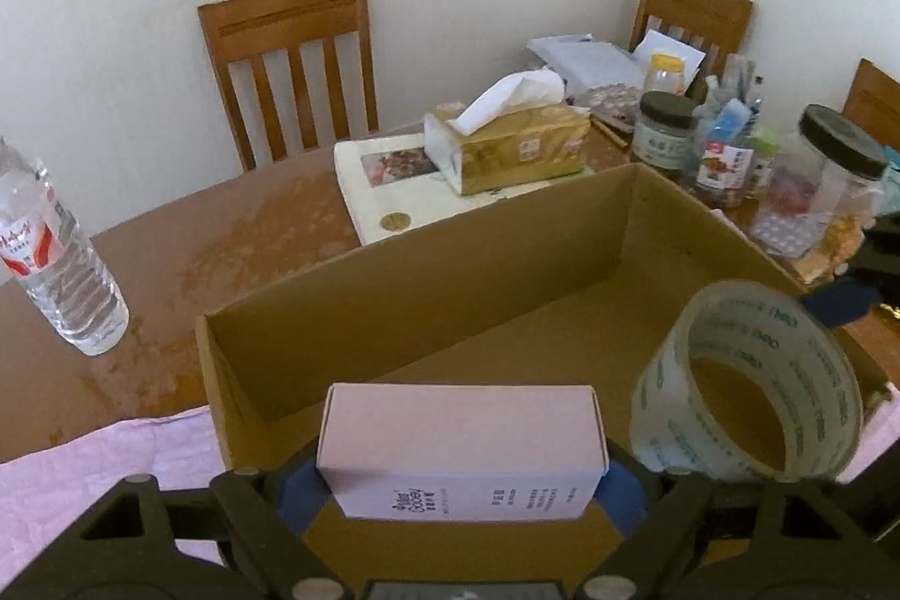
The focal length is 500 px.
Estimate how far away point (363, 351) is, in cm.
29.8
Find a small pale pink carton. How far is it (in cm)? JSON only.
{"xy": [460, 449], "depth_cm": 12.3}
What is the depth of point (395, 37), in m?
1.08
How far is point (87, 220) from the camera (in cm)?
100.9
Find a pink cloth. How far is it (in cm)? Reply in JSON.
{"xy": [70, 479], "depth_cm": 26.1}
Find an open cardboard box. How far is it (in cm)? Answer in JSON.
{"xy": [417, 253], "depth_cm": 26.9}
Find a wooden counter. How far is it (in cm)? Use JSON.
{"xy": [204, 253], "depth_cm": 42.6}
